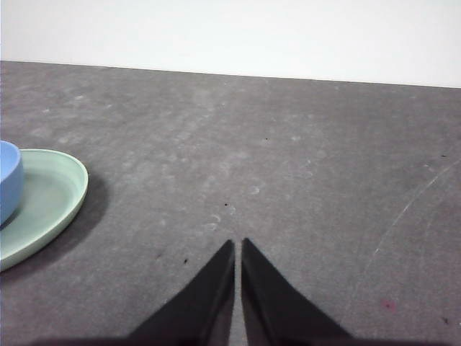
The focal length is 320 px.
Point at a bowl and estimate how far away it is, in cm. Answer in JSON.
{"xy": [11, 172], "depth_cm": 28.0}
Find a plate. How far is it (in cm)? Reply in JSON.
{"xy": [55, 176], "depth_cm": 37.2}
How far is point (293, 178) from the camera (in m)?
0.380
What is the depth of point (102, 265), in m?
0.272
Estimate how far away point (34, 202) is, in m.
0.342
